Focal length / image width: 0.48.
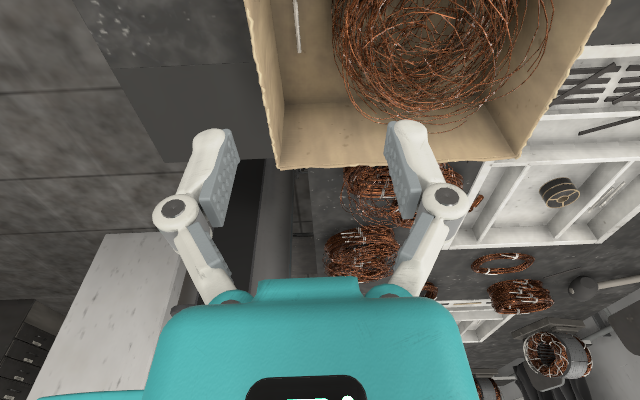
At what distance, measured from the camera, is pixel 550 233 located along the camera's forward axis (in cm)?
91.1

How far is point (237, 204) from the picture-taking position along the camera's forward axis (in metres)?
1.016

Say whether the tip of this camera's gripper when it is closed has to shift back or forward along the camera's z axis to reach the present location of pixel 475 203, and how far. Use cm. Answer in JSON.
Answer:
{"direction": "forward", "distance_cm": 70.6}

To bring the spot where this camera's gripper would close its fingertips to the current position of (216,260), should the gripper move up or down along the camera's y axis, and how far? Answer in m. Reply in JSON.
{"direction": "down", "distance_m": 0.034}

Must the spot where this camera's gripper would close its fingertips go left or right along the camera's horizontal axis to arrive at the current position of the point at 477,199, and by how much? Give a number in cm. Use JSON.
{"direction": "right", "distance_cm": 40.6}

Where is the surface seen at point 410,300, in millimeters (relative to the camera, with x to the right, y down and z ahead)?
(17, 19, 61)

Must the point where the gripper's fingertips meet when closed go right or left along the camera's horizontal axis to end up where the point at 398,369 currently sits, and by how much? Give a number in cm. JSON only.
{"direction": "right", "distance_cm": 1.6}

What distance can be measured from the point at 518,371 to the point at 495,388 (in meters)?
1.331

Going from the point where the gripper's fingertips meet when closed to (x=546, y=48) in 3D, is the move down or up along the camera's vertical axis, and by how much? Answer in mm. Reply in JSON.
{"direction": "up", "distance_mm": 155}

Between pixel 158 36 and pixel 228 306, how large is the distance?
0.501 m

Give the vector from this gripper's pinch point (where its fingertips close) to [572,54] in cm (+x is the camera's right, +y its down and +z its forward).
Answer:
(26.3, -13.1, 21.0)

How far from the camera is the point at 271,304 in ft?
0.204

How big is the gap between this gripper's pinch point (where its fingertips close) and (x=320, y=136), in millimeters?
363

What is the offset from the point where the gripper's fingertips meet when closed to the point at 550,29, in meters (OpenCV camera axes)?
(0.240, -0.156, 0.209)

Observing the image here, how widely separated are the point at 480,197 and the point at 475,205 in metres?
0.030

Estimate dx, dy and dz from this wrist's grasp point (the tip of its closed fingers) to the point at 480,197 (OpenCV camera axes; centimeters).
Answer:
(40.9, 1.3, 68.8)

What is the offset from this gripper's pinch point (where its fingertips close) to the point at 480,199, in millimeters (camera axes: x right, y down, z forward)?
(410, 18, 690)

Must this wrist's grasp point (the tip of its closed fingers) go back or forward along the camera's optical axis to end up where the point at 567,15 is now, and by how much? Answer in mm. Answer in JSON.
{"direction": "forward", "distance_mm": 214}

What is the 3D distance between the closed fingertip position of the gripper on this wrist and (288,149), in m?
0.346

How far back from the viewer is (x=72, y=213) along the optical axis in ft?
6.442
